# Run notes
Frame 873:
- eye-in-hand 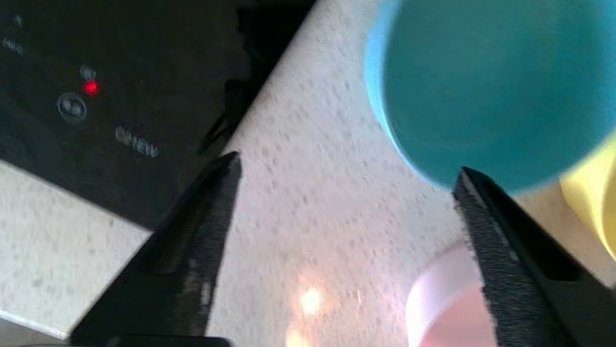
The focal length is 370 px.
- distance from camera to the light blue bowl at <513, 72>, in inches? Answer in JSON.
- {"value_in": 7}
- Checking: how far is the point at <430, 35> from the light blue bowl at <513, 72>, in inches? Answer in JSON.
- {"value_in": 2}
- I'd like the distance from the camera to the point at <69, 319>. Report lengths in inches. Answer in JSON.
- {"value_in": 9}
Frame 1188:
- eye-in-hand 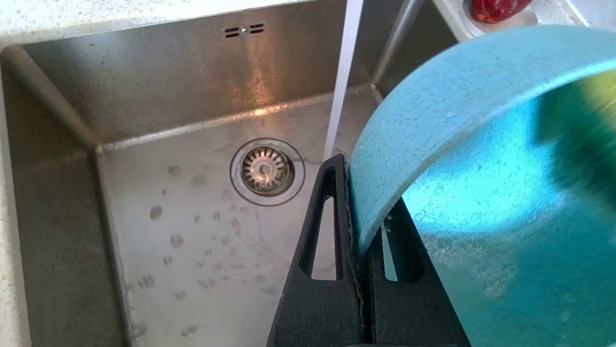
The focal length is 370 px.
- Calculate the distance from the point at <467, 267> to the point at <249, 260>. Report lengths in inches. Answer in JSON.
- {"value_in": 17}
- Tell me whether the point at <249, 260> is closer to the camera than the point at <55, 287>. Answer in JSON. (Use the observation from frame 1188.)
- {"value": false}
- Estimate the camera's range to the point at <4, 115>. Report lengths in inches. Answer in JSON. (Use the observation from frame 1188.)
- {"value_in": 14}
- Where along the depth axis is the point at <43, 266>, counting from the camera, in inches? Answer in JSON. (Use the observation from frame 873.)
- {"value_in": 8}
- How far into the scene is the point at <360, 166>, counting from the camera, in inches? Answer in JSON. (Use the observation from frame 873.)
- {"value_in": 8}
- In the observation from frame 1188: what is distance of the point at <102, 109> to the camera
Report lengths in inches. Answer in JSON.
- {"value_in": 20}
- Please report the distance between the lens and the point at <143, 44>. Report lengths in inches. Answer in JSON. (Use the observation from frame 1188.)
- {"value_in": 17}
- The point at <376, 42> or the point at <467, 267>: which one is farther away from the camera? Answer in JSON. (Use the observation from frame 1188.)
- {"value": "point at <376, 42>"}
